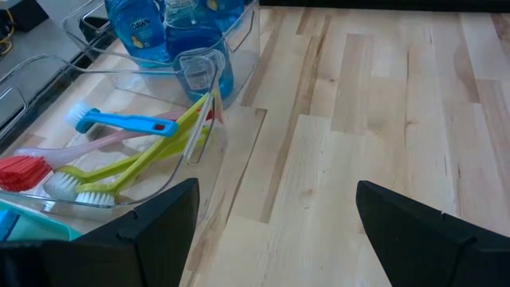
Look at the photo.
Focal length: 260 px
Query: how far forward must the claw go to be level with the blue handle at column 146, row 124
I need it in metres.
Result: approximately 0.183 metres
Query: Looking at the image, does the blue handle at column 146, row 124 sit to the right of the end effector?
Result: no
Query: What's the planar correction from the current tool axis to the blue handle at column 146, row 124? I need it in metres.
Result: 0.135 metres to the left, 0.021 metres down
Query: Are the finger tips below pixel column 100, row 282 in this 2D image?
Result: no
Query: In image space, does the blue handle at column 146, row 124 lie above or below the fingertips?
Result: above
